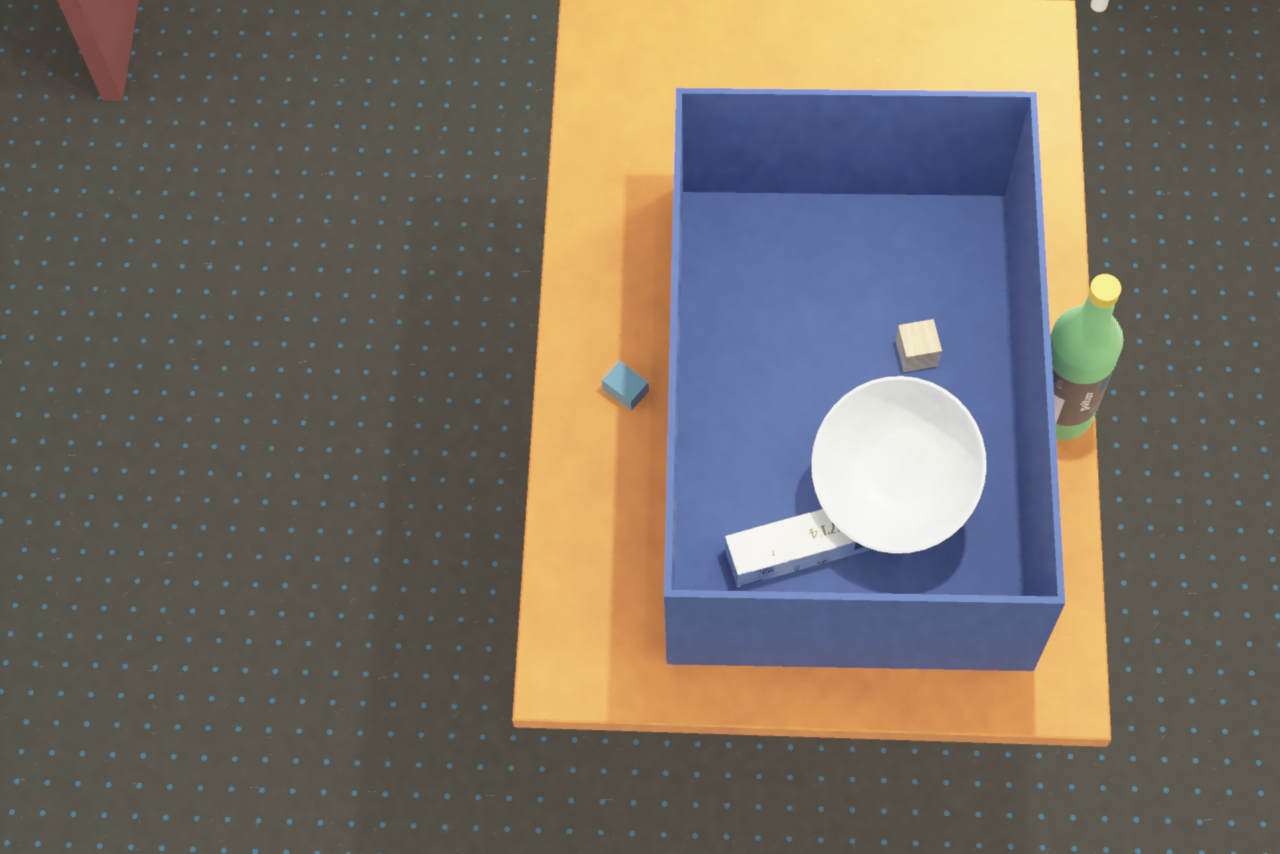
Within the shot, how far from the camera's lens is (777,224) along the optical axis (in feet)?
8.57

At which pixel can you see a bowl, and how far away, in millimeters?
(898, 464), 2414 millimeters

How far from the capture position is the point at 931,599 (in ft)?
7.17

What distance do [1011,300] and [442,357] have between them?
125.5 centimetres

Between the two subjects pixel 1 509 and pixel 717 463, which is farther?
pixel 1 509

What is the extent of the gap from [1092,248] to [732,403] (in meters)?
1.29

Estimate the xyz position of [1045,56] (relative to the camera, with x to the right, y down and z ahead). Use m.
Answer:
(0.501, -0.457, 2.703)

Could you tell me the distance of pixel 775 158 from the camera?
100.62 inches

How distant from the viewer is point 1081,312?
228.5cm

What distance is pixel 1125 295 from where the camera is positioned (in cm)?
357.2

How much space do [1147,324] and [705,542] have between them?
53.76 inches

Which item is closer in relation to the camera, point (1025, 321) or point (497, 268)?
point (1025, 321)

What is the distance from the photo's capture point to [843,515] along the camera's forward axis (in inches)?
94.17

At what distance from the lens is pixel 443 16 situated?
382.5 cm

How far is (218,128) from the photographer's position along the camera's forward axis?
147.28 inches

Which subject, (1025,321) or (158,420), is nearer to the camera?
(1025,321)

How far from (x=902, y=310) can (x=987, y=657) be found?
44.6 cm

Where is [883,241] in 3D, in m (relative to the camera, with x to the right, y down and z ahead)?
(0.289, -0.220, 2.599)
